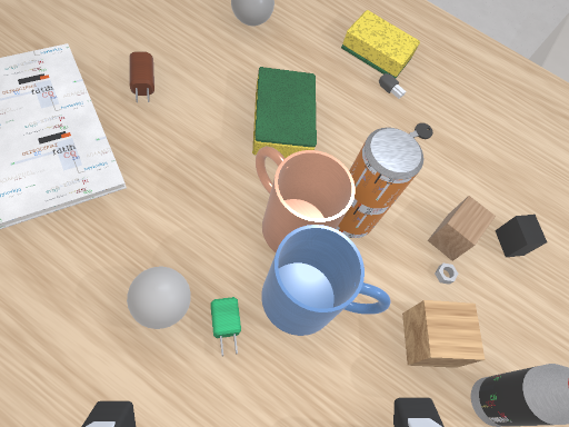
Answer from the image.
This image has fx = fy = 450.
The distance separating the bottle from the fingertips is 33.0 centimeters.
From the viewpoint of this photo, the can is 38.0 centimeters away.
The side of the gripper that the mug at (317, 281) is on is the right.
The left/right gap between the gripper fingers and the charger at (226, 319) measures 5.4 centimeters left.
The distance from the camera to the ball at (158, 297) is 37.6 centimeters.
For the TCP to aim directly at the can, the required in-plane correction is 8.1 centimeters right and 1.1 centimeters up.
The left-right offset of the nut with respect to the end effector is 16.5 centimeters right.
